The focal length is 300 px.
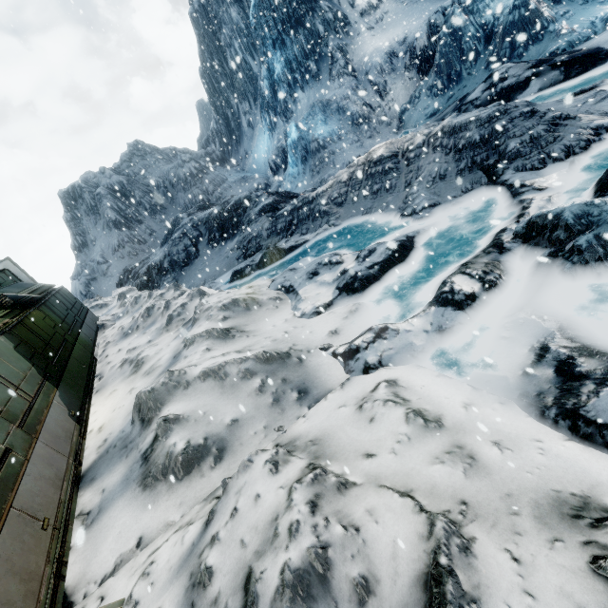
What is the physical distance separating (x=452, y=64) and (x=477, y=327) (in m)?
21.6

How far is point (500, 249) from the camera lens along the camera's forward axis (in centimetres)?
619

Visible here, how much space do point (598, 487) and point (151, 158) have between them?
1716 inches

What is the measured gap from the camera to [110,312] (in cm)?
1998

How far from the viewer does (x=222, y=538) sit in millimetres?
3246

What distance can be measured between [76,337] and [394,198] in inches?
534

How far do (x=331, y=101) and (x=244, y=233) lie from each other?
13.4 metres

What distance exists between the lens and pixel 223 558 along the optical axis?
10.2 feet

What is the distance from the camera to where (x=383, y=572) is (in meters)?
2.48

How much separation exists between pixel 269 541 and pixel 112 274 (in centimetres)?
3308

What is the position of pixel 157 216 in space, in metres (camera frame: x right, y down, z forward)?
(-15.65, -9.37, 32.41)

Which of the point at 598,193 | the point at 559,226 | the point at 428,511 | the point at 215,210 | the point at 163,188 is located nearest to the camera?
the point at 428,511

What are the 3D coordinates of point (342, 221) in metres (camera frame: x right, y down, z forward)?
(1.63, -3.47, 12.85)

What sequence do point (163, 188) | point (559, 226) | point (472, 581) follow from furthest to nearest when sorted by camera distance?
point (163, 188) > point (559, 226) > point (472, 581)

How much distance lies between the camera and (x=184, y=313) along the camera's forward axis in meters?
11.9

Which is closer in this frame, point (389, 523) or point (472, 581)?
point (472, 581)

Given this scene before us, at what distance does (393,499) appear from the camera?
9.56 feet

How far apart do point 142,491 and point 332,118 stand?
24.8 metres

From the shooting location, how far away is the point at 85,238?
33031 millimetres

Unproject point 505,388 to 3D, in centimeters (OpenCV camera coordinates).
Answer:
(275, 115, 415)

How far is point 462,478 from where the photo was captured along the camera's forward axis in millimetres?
3066

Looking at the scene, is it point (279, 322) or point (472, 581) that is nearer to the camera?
point (472, 581)
